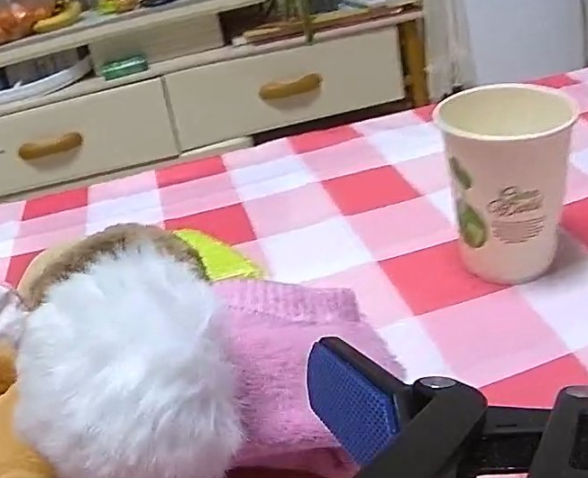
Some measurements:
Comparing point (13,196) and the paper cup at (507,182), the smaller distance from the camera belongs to the paper cup at (507,182).
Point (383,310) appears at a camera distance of 0.31 m.
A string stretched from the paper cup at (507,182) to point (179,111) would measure 1.07 m.
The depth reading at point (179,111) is 1.28 m.
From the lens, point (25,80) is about 1.24 m away.
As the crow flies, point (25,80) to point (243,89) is 0.44 m.
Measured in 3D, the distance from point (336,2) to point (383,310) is 1.22 m.
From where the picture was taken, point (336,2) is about 1.41 m away.
